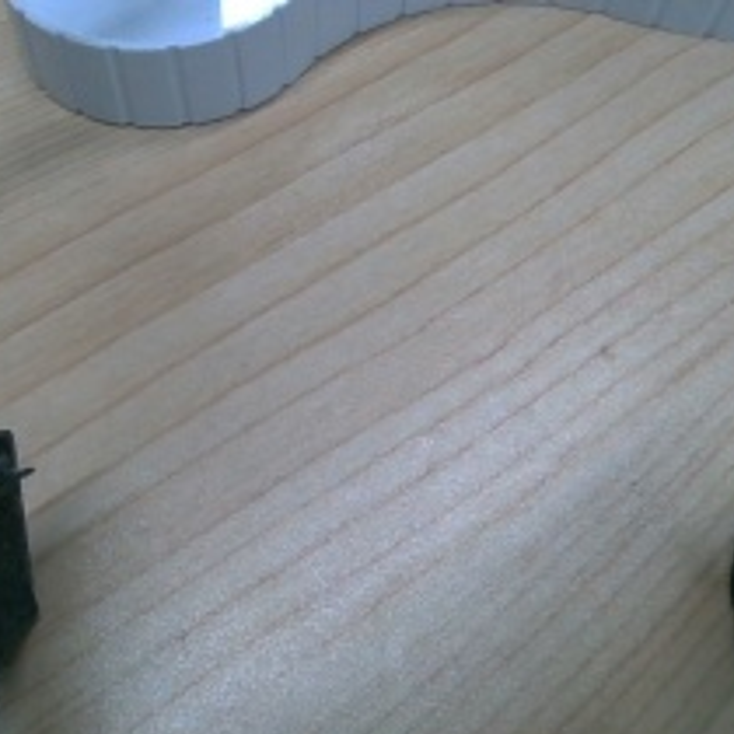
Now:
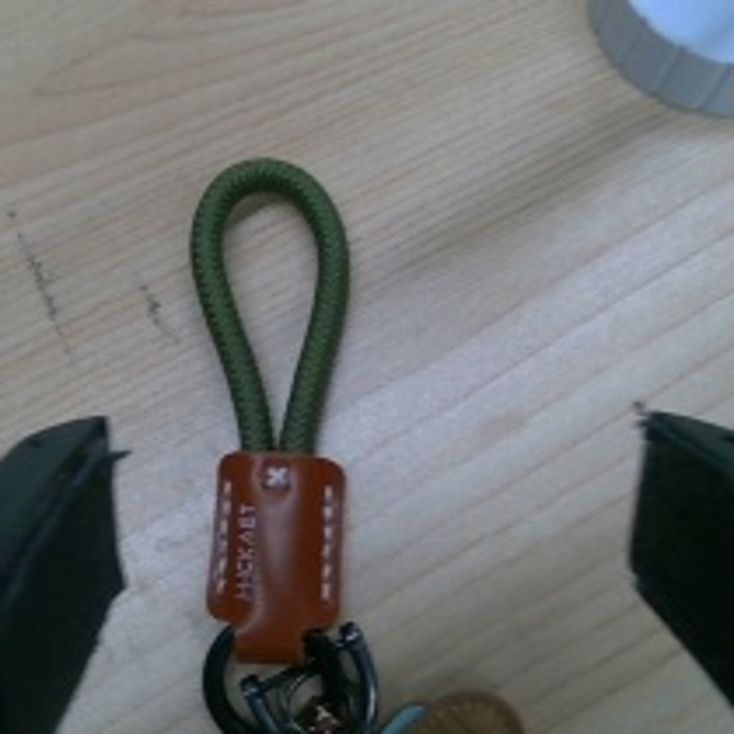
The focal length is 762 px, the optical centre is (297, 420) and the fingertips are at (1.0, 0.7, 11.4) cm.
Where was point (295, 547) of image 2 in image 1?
out of view
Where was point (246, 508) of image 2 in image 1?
out of view
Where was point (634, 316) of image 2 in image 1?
[21, 357]
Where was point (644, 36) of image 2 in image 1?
[29, 32]
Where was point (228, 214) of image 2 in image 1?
out of view
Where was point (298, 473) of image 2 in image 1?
out of view
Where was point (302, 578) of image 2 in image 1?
out of view
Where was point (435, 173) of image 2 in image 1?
out of view
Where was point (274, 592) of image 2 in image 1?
out of view
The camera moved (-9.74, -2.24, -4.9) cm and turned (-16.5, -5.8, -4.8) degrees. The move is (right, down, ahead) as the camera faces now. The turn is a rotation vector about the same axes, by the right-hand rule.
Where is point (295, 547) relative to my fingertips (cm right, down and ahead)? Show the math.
In image 1: out of view, so can't triangulate
Estimated depth ~ 14.4 cm
Right of the camera = (x - centre x) * depth / focal length = (295 - 297) * 14.4 / 762 = 0.0 cm
Down from the camera = (y - centre y) * depth / focal length = (547 - 420) * 14.4 / 762 = 2.4 cm
From the fingertips = (right, down, depth) - fingertips = (0.0, 2.4, 14.4) - (1.0, 0.7, 11.4) = (-1.0, 1.7, 3.0) cm
Between the fingers? no
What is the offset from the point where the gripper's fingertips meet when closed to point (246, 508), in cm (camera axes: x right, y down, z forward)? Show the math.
In image 1: out of view, so can't triangulate
Estimated depth ~ 14.6 cm
Right of the camera = (x - centre x) * depth / focal length = (246 - 297) * 14.6 / 762 = -1.0 cm
Down from the camera = (y - centre y) * depth / focal length = (508 - 420) * 14.6 / 762 = 1.7 cm
From the fingertips = (right, down, depth) - fingertips = (-1.0, 1.7, 14.6) - (1.0, 0.7, 11.4) = (-2.0, 1.0, 3.2) cm
Between the fingers? no
